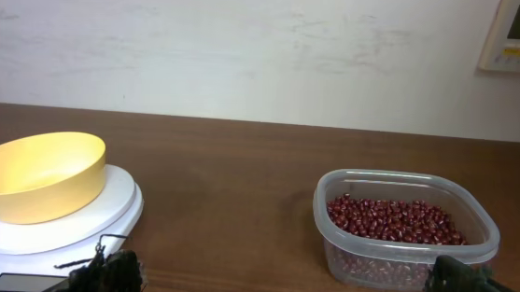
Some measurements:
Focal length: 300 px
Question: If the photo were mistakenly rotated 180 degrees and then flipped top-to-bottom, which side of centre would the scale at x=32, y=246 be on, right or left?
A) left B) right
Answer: B

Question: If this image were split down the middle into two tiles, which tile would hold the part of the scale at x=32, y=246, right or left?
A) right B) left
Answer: B

